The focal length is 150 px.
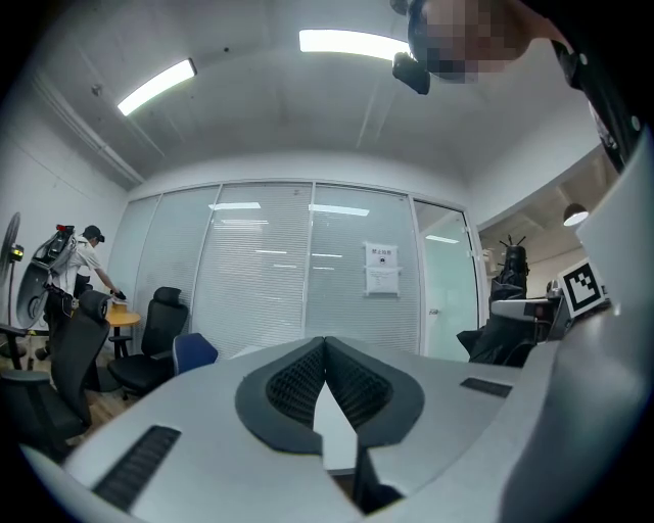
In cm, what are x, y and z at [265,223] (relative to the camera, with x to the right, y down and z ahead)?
(-52.5, -33.4, 127.7)

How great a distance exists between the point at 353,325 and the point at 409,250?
32.15 inches

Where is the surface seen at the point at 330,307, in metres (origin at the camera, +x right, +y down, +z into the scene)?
(0.041, 0.363, 1.162)

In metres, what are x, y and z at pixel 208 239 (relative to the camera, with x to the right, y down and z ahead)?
(-1.066, -0.200, 1.212)

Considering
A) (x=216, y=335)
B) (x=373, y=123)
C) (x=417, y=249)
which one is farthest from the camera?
(x=373, y=123)

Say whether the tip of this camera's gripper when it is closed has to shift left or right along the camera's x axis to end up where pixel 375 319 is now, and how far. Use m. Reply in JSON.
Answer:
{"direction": "right", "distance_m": 0.393}

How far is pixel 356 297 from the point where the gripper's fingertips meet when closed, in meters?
1.13

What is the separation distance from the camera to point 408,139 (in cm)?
157.3

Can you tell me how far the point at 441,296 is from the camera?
1.24 metres

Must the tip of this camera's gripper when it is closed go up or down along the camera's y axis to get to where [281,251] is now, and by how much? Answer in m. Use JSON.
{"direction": "up", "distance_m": 0.131}

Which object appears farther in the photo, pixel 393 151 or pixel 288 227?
pixel 393 151

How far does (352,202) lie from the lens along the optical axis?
1350 millimetres

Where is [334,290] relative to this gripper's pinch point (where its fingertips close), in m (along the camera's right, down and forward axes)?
(0.066, 0.178, 1.081)

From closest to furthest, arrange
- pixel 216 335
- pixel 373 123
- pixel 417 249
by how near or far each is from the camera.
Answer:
1. pixel 216 335
2. pixel 417 249
3. pixel 373 123

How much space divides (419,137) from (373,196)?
1.36m

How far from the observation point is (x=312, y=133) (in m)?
1.50

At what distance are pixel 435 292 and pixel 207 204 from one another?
7.777ft

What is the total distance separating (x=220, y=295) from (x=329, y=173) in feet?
4.91

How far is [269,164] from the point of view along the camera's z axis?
1387 mm

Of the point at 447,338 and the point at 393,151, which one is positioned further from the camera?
the point at 393,151

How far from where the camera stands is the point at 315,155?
143.0 cm

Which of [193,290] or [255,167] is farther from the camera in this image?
[255,167]

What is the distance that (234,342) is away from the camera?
104.9 cm

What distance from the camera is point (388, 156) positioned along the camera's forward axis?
4.860 ft

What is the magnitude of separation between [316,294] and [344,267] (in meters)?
0.32

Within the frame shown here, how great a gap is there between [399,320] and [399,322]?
0.02m

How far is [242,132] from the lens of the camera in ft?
4.90
